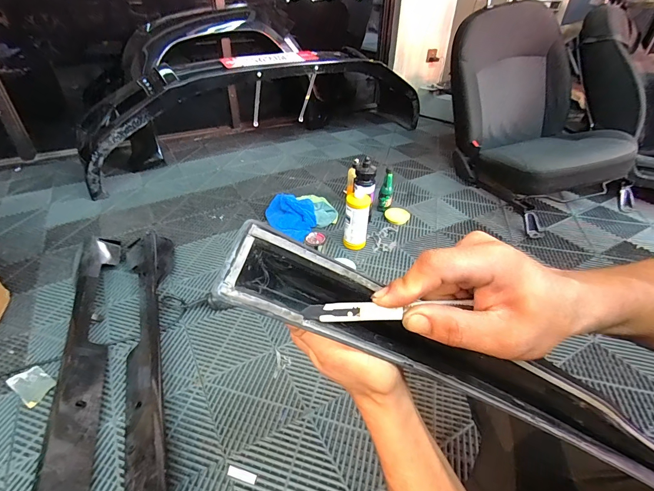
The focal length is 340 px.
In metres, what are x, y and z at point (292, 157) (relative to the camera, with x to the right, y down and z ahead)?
(-0.194, -0.482, 1.837)

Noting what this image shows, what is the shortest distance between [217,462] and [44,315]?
0.712 metres

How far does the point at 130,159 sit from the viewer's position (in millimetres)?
1710

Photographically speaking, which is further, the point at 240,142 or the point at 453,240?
the point at 240,142

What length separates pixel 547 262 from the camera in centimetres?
126.9

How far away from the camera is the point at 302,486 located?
2.238 feet

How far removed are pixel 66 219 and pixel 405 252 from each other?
137.2cm

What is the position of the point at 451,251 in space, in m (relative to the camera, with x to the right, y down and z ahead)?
(0.076, 0.003, 0.212)

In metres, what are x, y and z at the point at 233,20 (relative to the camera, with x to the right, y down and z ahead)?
(-0.505, -1.207, 1.781)

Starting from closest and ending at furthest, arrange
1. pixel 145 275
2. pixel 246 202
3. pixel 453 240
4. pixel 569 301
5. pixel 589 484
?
1. pixel 569 301
2. pixel 589 484
3. pixel 145 275
4. pixel 453 240
5. pixel 246 202

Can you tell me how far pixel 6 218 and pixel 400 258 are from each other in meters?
1.628

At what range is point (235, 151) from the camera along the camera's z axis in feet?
6.323

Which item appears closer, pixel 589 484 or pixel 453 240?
pixel 589 484

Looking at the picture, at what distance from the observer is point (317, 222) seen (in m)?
1.340

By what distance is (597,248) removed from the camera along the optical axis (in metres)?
1.272

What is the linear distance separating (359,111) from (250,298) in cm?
235.5

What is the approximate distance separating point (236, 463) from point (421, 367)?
2.087 ft

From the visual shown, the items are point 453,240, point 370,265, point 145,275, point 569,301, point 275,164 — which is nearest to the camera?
point 569,301

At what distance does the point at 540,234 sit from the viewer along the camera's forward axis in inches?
51.62

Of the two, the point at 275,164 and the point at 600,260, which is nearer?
the point at 600,260

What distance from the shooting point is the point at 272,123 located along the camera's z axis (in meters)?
2.215

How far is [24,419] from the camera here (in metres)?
0.751

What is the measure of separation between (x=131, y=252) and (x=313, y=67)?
3.749 ft
